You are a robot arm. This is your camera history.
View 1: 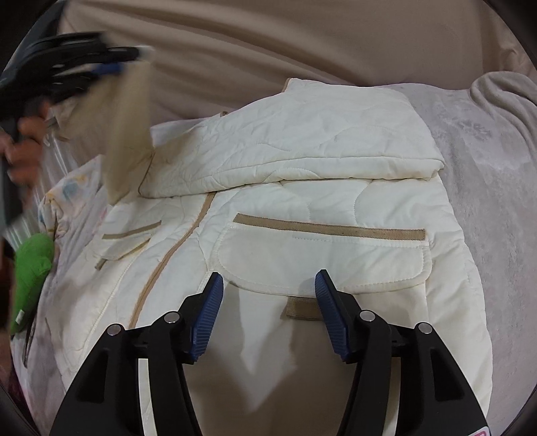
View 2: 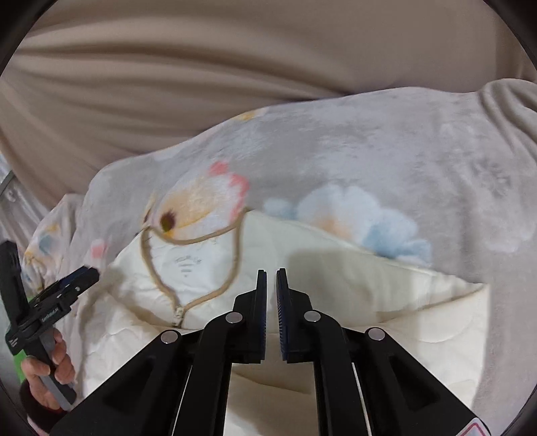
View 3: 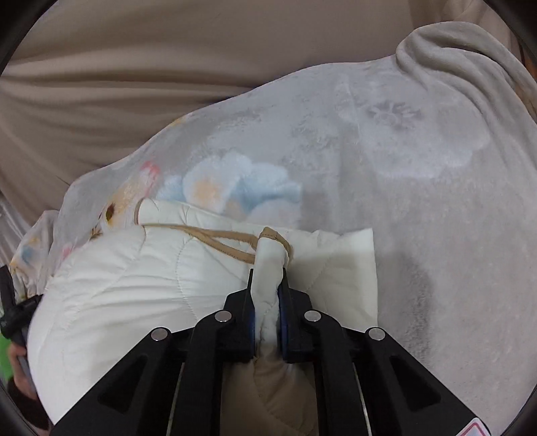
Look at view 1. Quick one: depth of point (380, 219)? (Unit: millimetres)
151
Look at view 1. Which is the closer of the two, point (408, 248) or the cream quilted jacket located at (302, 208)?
point (408, 248)
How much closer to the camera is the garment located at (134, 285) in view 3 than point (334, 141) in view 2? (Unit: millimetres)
86
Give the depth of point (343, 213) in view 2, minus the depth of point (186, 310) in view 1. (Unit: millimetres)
103
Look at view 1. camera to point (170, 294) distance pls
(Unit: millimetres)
169
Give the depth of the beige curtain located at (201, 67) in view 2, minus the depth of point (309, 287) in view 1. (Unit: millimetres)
108
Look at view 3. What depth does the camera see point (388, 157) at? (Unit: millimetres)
148
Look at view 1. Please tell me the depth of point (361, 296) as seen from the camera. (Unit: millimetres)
117
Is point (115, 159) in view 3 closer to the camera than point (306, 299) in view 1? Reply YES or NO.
NO
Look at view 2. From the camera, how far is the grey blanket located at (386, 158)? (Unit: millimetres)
196
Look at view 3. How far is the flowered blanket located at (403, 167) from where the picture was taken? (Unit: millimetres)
138
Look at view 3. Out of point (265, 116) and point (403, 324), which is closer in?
point (403, 324)
